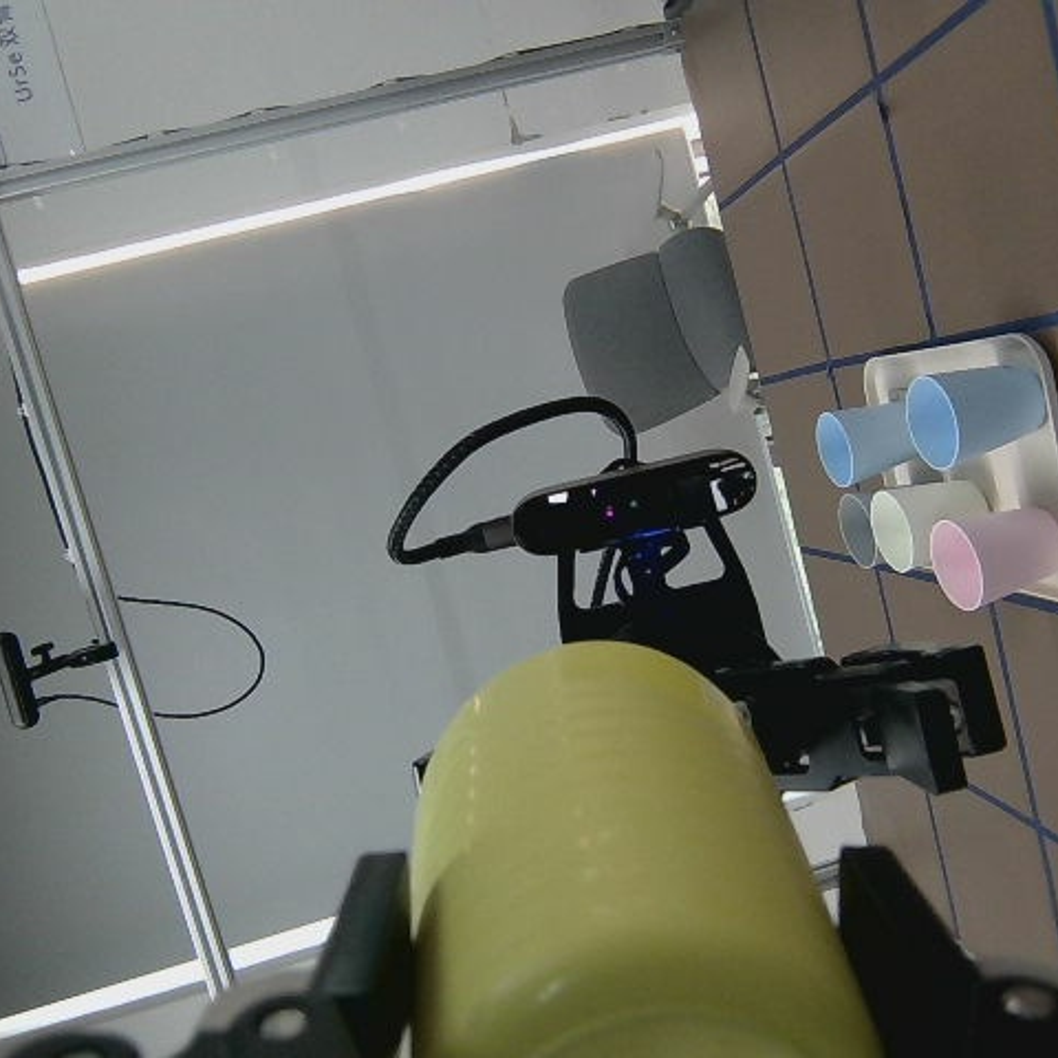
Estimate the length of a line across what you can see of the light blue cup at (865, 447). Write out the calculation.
True size ≈ 6.6 cm
Opposite edges: (854, 408), (873, 474)
Apparent size = sqrt((873 - 854)^2 + (474 - 408)^2) = 69 px
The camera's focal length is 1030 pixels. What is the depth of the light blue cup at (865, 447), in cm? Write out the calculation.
Depth = focal length * true size / apparent size = 1030 * 6.6 / 69 = 98.5 cm
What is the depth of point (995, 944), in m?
1.150
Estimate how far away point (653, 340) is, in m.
2.152
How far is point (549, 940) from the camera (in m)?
0.113
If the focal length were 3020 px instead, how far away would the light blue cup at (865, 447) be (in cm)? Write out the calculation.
Depth = focal length * true size / apparent size = 3020 * 6.6 / 69 = 288.9 cm
